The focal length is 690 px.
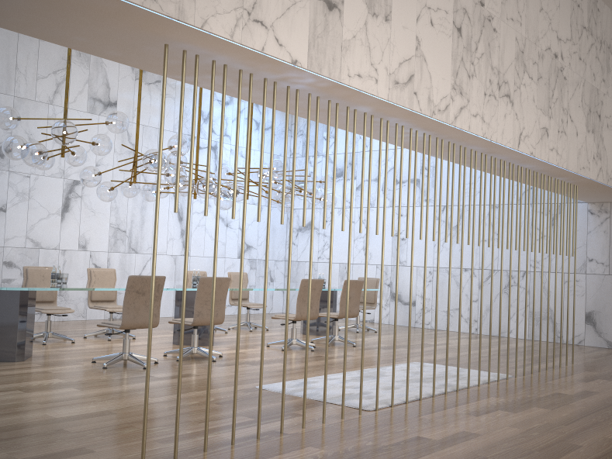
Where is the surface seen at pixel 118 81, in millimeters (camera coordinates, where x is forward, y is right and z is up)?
(12885, -3536, 2783)

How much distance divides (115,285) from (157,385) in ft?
6.96

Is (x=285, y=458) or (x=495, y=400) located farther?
(x=495, y=400)

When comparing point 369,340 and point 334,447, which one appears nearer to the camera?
point 334,447

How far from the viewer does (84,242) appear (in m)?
12.3

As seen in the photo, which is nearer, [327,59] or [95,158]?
[327,59]

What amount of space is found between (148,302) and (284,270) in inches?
361

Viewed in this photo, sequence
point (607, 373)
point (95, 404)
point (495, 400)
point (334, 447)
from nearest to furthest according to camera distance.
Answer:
1. point (334, 447)
2. point (95, 404)
3. point (495, 400)
4. point (607, 373)

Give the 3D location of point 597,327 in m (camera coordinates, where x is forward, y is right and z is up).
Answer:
(11.93, 5.02, -1.69)

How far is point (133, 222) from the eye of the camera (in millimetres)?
13148

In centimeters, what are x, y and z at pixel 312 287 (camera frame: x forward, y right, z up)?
(957, 9, -80)

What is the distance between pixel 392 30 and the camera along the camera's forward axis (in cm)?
543

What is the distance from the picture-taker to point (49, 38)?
4173 mm

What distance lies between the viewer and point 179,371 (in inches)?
162

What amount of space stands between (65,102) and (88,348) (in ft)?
10.1

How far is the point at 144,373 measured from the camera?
7041mm

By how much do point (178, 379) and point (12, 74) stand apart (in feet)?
29.4

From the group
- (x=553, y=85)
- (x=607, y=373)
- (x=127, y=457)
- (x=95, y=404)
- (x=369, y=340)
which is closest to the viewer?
(x=127, y=457)

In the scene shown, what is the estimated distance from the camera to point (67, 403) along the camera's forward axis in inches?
214

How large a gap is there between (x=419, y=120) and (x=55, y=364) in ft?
15.0

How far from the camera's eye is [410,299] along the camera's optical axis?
243 inches

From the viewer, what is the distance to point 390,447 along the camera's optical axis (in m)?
4.60

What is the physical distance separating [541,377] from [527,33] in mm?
3921
